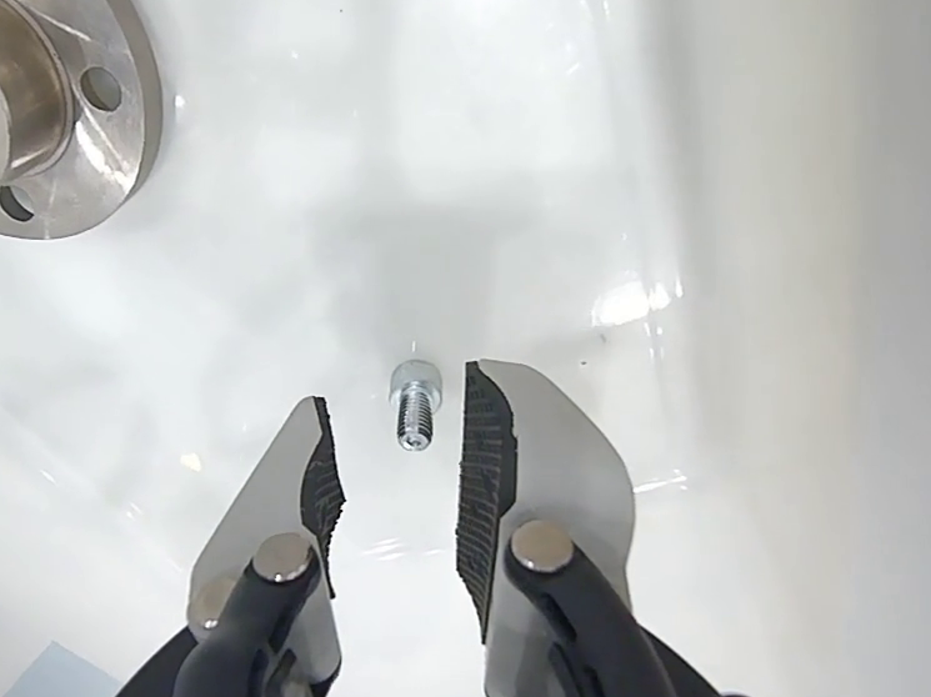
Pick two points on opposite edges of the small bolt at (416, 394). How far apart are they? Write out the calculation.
Real span ≈ 2.1 cm
Endpoints: (416, 360), (416, 451)
Apparent span = 451 - 360 = 91 px
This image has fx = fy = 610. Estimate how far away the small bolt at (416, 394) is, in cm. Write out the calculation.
Depth = focal length * real span / apparent span = 610 * 2.1 / 91 = 14.1 cm
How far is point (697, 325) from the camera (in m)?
0.133
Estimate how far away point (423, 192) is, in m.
0.116
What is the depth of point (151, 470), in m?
0.169
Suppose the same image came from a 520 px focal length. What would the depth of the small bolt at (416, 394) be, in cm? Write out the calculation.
Depth = focal length * real span / apparent span = 520 * 2.1 / 91 = 12.0 cm
